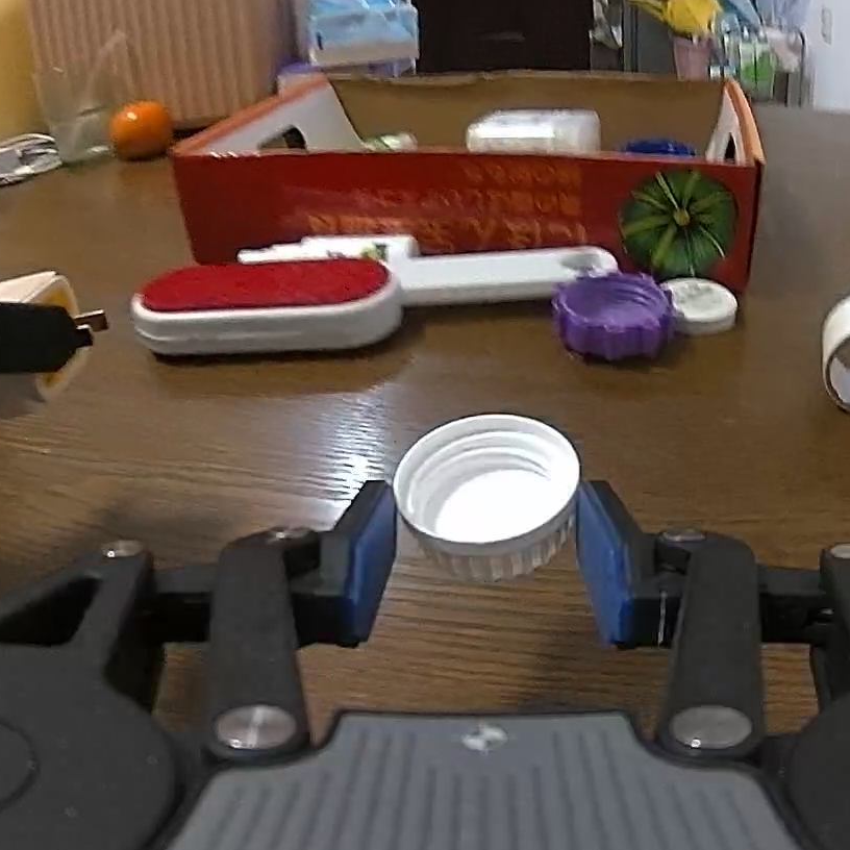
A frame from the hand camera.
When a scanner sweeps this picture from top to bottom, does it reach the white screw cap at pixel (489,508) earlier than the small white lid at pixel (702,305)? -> no
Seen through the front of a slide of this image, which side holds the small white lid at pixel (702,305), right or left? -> right
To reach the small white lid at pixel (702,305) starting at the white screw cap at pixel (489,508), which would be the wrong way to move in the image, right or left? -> left
